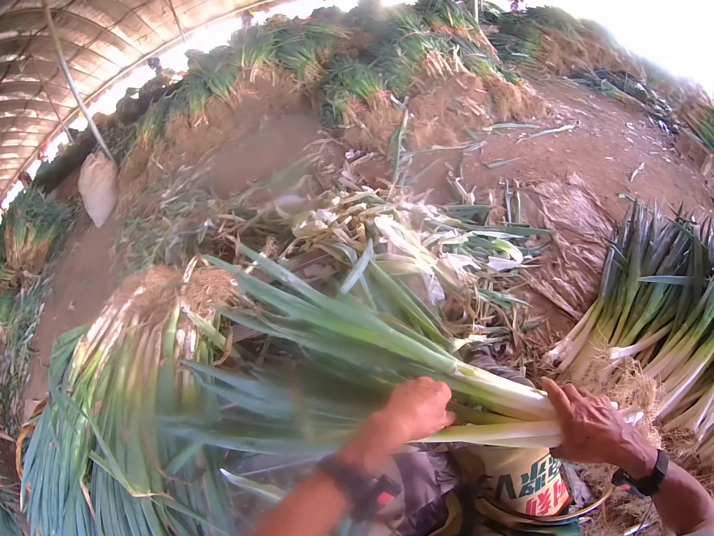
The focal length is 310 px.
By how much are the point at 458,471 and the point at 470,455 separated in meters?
0.038

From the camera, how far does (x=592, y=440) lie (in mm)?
254

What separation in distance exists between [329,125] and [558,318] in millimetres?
1593

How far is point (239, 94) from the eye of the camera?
69.51 inches

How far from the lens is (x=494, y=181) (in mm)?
1239

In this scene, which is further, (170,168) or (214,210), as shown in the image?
(170,168)

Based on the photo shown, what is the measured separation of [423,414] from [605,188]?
1.467 m

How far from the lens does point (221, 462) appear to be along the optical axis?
1.614 ft

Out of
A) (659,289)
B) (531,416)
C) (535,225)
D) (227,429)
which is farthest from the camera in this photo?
(535,225)

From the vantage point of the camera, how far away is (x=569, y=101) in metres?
1.601

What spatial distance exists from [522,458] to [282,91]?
2227 millimetres

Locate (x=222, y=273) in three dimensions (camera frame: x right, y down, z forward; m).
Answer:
(-0.350, 0.010, 0.734)

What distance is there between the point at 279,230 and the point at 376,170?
577 millimetres

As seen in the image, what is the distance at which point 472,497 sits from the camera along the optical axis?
1.268ft

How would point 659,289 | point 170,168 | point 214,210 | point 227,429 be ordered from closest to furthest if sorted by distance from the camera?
point 227,429, point 659,289, point 214,210, point 170,168

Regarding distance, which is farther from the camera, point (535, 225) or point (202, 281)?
point (535, 225)

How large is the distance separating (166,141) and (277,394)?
2.218 m

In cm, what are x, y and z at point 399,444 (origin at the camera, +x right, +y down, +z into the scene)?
(4.6, 19.6, 29.6)

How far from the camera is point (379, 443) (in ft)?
0.937

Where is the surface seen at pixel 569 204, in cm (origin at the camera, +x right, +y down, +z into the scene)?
(92.8, -29.7, 107.6)

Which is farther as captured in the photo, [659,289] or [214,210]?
[214,210]

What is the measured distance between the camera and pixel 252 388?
475 millimetres

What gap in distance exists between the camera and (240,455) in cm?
51.3
